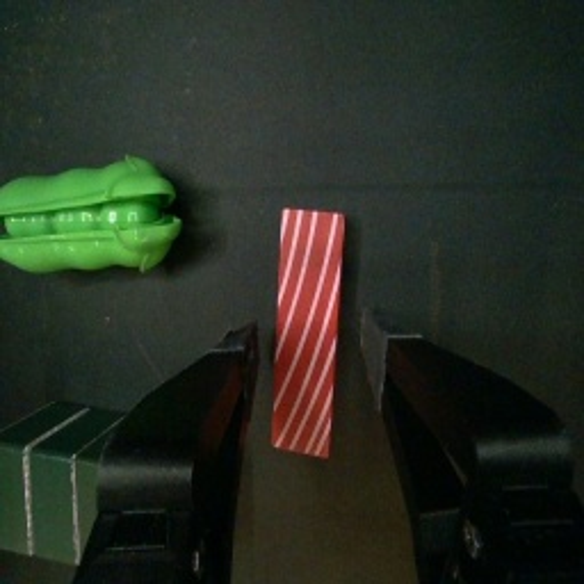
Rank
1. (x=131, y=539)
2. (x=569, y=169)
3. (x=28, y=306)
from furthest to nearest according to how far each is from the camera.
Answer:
1. (x=28, y=306)
2. (x=569, y=169)
3. (x=131, y=539)

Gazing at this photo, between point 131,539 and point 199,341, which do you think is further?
point 199,341

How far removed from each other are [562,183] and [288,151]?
10.2 centimetres

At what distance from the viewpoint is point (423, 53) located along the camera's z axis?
13.5 cm

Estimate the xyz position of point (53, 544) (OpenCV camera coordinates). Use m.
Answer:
(-0.099, 0.078, 0.148)

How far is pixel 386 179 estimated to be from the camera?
14.2 cm

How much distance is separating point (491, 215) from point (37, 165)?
0.699ft

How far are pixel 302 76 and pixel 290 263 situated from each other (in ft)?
0.190

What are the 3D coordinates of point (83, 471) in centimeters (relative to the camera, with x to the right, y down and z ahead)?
(-8.3, 5.3, 14.2)

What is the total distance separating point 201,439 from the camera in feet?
0.248

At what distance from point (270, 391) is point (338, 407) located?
3.1 cm

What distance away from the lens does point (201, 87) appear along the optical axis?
15.7cm

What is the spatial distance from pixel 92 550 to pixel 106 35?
0.555 ft

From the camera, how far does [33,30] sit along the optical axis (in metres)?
0.176

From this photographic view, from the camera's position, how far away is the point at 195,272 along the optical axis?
0.166 meters

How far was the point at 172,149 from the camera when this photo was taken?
163mm

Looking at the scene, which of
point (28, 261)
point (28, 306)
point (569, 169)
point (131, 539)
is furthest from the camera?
point (28, 306)

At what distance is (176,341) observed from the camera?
171 mm

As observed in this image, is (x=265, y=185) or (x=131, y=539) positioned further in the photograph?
(x=265, y=185)

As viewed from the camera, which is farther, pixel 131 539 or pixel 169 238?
pixel 169 238

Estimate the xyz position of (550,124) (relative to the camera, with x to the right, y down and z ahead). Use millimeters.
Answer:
(93, -45, 127)

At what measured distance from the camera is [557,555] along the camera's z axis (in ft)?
0.210

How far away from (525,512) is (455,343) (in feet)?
0.248
